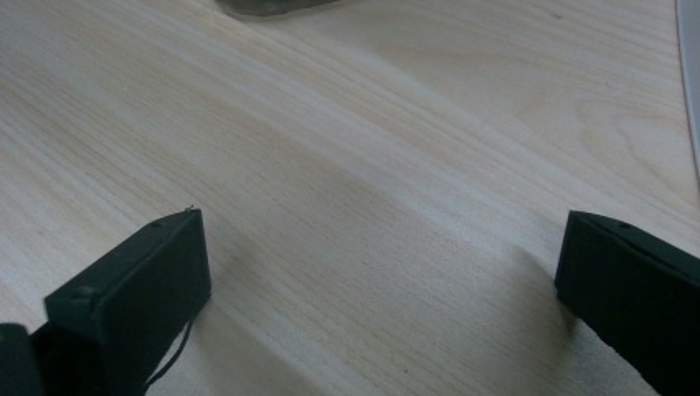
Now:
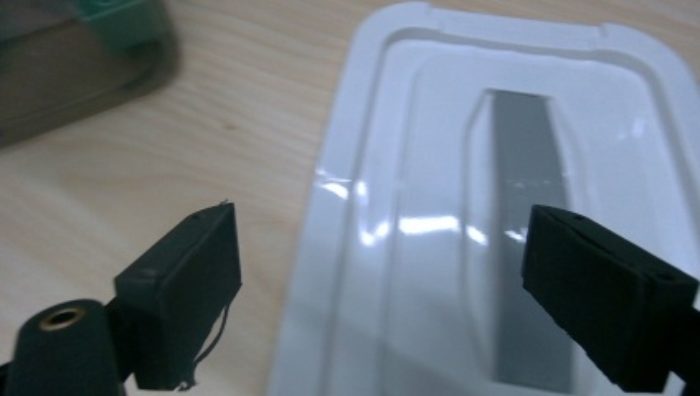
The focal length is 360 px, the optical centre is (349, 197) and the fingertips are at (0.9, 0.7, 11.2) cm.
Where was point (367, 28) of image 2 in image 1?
out of view
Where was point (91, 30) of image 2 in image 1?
out of view
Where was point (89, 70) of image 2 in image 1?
out of view
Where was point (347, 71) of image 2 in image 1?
out of view
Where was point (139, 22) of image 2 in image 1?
out of view
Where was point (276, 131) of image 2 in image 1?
[616, 25]
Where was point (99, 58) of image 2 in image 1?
out of view
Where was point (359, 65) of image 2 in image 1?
out of view
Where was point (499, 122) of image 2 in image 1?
out of view
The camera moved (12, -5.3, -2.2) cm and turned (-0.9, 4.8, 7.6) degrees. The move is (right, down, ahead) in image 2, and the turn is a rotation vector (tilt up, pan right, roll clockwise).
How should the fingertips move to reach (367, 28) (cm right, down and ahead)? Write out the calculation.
Match in image 1: out of view, so can't triangulate
Estimated depth ≈ 19.2 cm
Right of the camera = (x - centre x) × depth / focal length = (367 - 349) × 19.2 / 360 = 1.0 cm
Down from the camera = (y - centre y) × depth / focal length = (28 - 197) × 19.2 / 360 = -9.0 cm
From the fingertips = (right, down, depth) - fingertips = (1.0, -9.0, 19.2) - (0.9, 0.7, 11.2) = (0.1, -9.7, 8.0) cm
Between the fingers? no
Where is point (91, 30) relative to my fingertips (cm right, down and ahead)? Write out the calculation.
Match in image 1: out of view, so can't triangulate
Estimated depth ≈ 17.0 cm
Right of the camera ≈ -12.3 cm
Down from the camera ≈ -8.0 cm
From the fingertips = (right, down, depth) - fingertips = (-12.3, -8.0, 17.0) - (0.9, 0.7, 11.2) = (-13.2, -8.7, 5.8) cm
Between the fingers? no
